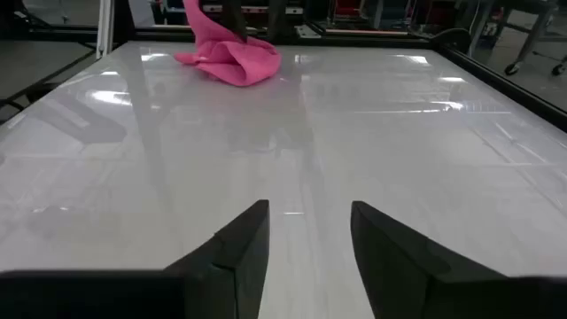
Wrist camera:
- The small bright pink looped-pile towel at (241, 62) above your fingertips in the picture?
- Yes.
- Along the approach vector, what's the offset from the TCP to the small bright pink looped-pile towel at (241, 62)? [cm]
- The approach-axis offset between the TCP and the small bright pink looped-pile towel at (241, 62) is 38.4 cm.
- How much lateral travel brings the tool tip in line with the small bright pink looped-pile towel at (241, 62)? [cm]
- I need to move sideways to line up with the small bright pink looped-pile towel at (241, 62), and the move is 8.2 cm to the left.
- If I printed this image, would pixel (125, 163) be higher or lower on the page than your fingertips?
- Pixel (125, 163) is higher in the image.
